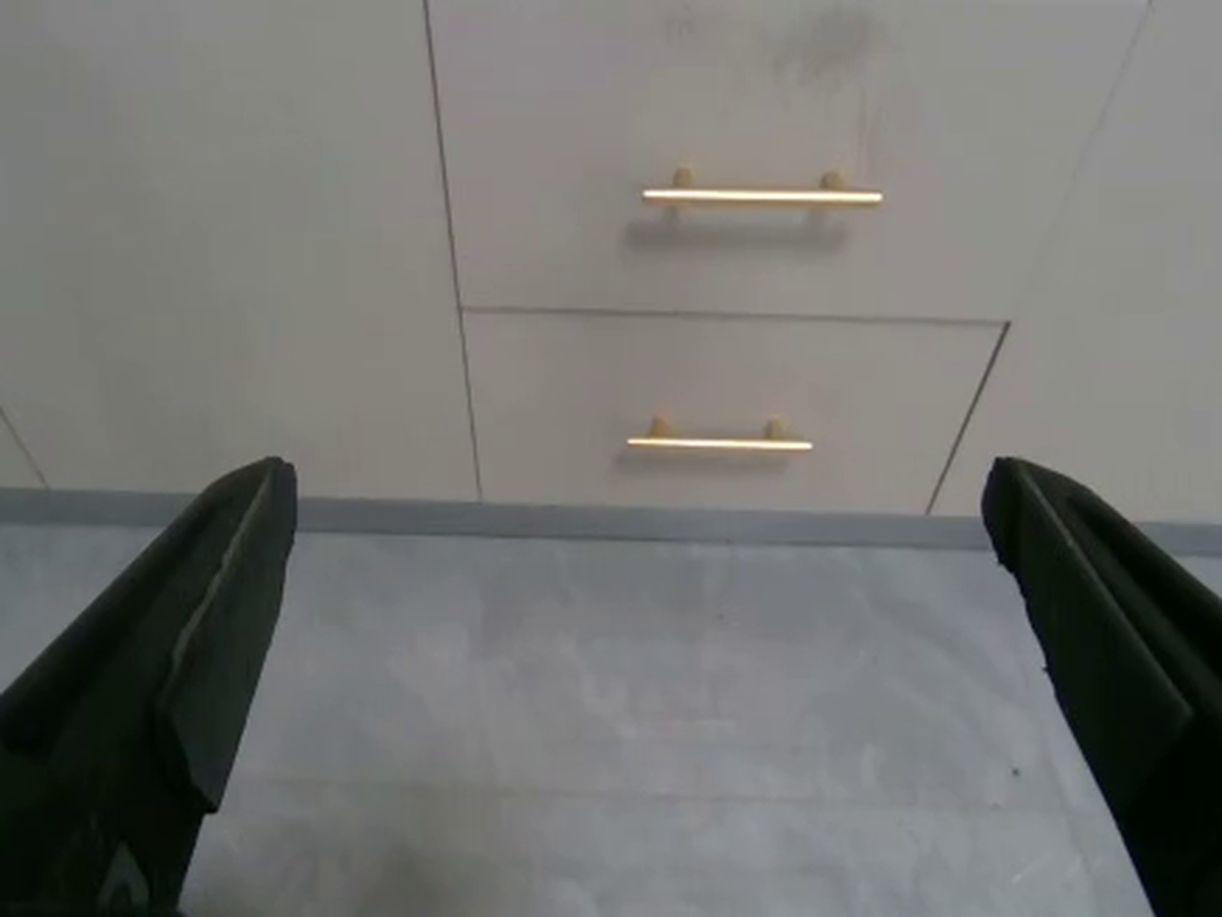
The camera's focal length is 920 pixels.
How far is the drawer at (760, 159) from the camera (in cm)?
59.1
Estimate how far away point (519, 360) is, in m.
0.726
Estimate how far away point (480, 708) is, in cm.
75.8
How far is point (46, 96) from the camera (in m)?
0.565
